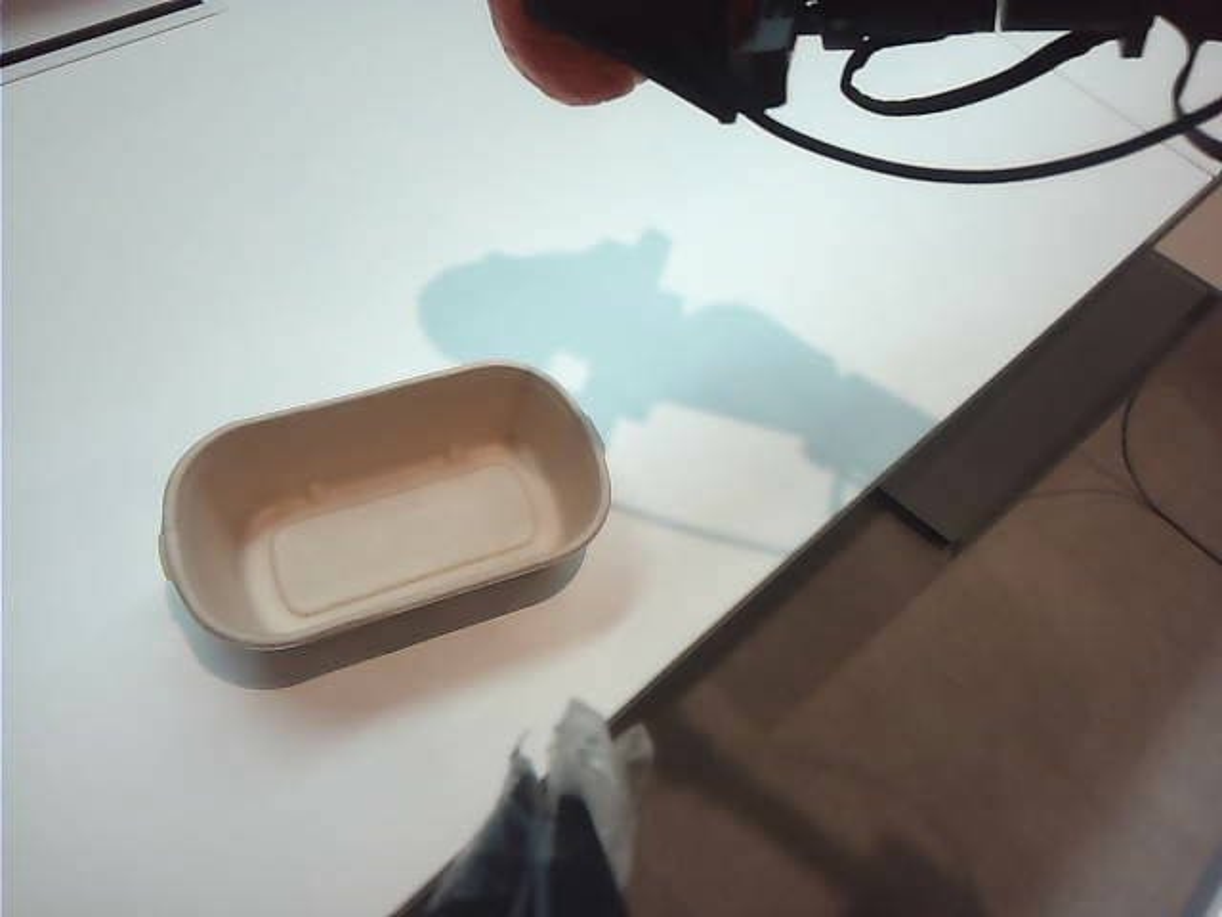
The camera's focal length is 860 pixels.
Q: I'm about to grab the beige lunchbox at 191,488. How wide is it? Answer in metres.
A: Best guess: 0.121 metres.
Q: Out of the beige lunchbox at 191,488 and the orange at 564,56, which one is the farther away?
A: That's the beige lunchbox.
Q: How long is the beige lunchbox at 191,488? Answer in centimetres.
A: Somewhere around 19.1 centimetres.
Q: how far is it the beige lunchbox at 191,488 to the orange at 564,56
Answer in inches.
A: I'd say 9.5 inches.
